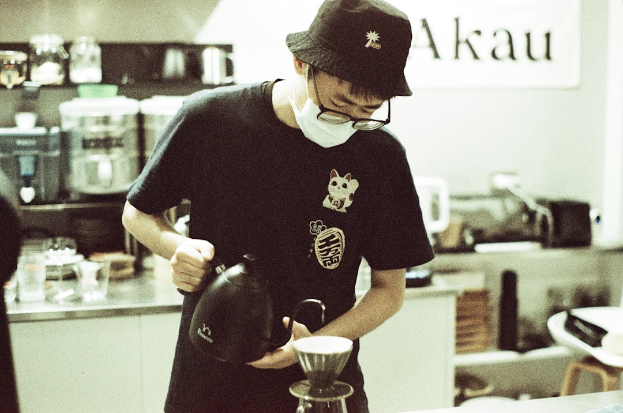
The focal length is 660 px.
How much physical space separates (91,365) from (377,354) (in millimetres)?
1091

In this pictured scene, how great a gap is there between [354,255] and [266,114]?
1.26 ft

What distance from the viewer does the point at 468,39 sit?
3.29 metres

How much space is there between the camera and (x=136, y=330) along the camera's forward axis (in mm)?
2406

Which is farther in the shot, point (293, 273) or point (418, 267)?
point (418, 267)

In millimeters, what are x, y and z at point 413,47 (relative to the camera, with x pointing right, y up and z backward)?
(496, 775, -3209)

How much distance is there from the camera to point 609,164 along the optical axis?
3.50 metres

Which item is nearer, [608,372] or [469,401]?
[608,372]

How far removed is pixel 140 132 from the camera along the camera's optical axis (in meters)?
2.84

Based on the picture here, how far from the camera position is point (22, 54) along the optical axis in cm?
275

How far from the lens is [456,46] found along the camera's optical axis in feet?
10.8

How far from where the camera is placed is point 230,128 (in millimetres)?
1488

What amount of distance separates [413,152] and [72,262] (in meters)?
1.70

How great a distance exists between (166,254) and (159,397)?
1.10m

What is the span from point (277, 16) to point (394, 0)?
57 centimetres

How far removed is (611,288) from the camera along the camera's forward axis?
3545 millimetres

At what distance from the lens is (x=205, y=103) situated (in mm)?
1507

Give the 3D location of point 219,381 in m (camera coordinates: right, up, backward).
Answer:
(-0.21, -0.39, -1.49)

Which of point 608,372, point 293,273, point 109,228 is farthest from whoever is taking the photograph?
point 109,228

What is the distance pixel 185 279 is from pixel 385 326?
1.41m

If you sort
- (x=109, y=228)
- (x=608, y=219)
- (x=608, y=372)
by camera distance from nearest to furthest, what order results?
1. (x=608, y=372)
2. (x=109, y=228)
3. (x=608, y=219)

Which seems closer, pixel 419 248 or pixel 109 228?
pixel 419 248

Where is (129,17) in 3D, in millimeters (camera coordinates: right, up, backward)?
(-815, 848, -2947)
